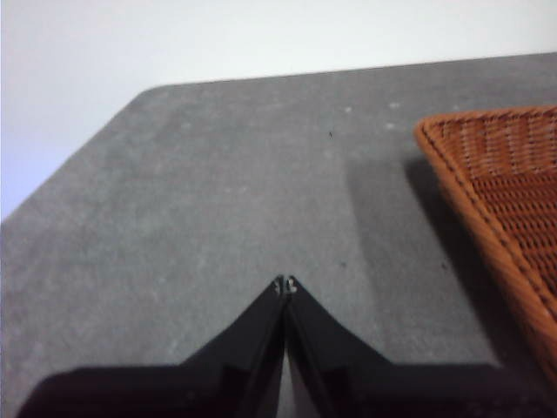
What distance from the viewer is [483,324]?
249 mm

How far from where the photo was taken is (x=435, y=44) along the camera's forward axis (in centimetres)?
69.5

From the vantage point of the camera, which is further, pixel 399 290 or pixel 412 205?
pixel 412 205

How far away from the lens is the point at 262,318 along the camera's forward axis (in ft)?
0.325

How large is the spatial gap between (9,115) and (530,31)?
971 mm

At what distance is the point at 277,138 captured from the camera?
50.8 cm

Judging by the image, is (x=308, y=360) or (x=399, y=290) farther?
(x=399, y=290)

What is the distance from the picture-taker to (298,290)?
4.65 inches

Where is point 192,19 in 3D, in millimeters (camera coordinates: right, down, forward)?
(-159, -328, 686)

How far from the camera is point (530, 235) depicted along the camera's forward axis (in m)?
0.297

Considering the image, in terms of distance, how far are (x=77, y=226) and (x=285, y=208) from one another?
7.88 inches

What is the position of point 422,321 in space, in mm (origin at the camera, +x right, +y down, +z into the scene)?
(88, 72, 255)

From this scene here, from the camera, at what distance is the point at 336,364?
0.254 feet

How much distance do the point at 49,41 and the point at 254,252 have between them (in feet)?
2.124

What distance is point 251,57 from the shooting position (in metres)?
0.716

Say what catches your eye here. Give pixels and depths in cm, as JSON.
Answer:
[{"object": "basket", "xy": [499, 200], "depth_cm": 33.7}]

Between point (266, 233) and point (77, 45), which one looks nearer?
point (266, 233)

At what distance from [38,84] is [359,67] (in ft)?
1.966
